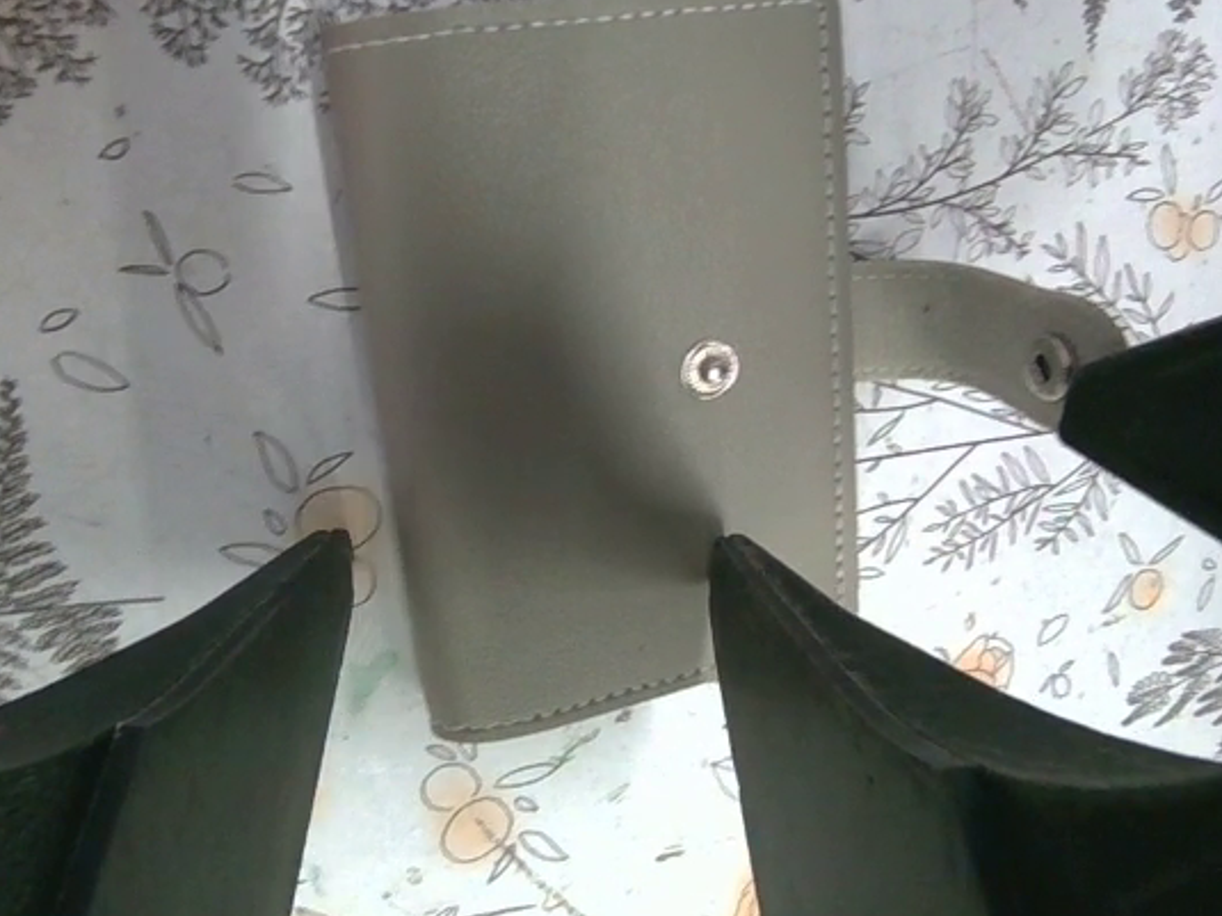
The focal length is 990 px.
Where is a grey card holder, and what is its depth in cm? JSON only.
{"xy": [592, 140], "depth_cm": 13.1}
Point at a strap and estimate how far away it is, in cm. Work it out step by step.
Location: (955, 323)
Edge pixels: (968, 385), (997, 275)
Size in the image = √((997 − 968)² + (385 − 275)²) = 114 px
Real size ≈ 1.8 cm
Distance = focal length × real size ÷ size in the image = 990 × 1.8 ÷ 114 = 15.6 cm
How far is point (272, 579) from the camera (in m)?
0.12
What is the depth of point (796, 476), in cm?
15.4
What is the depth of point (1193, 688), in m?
0.22
